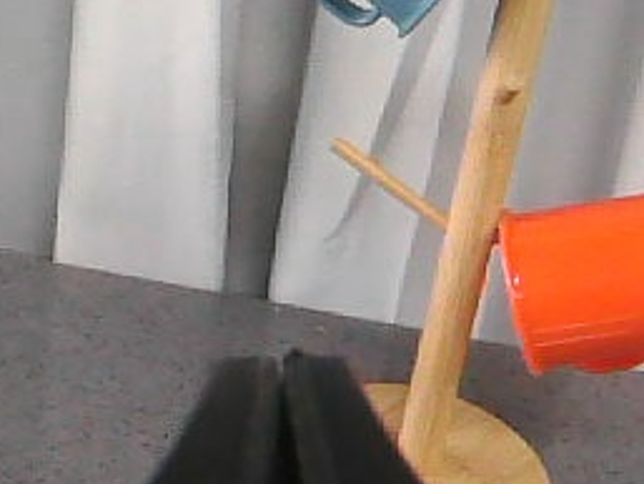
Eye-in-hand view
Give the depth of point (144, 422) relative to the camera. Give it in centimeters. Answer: approx. 61.9 cm
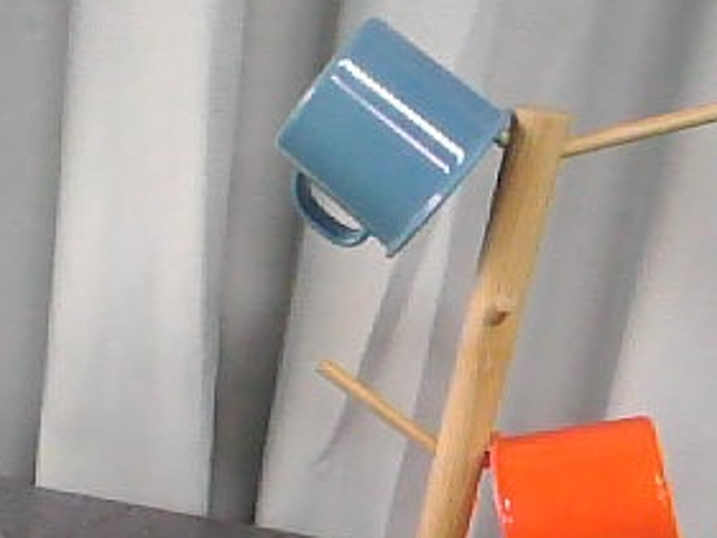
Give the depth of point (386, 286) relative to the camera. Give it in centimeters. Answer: approx. 65.9 cm
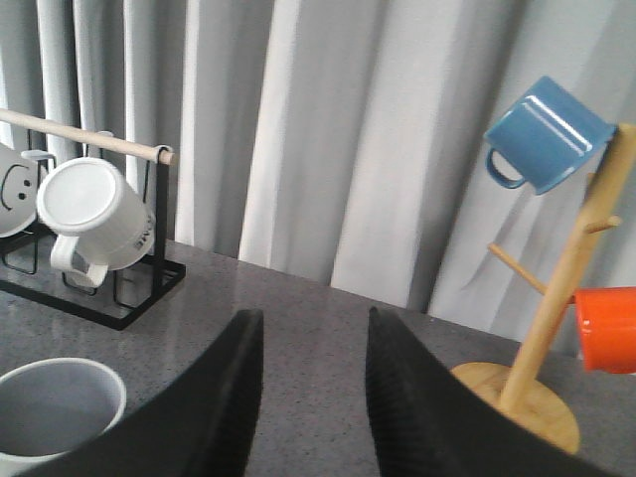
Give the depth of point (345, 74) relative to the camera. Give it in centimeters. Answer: approx. 58.7 cm
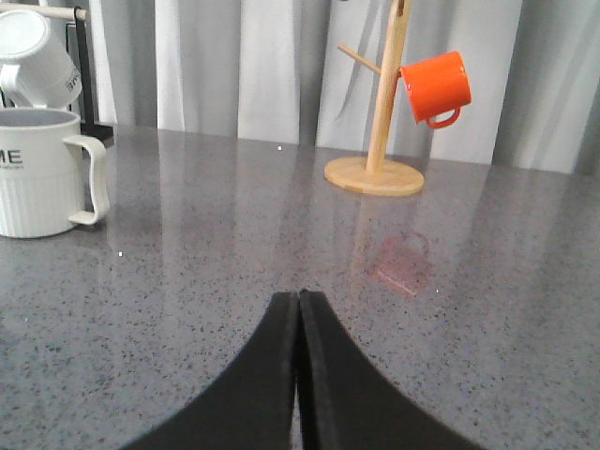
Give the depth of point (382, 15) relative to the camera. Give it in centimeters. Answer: approx. 66.2 cm
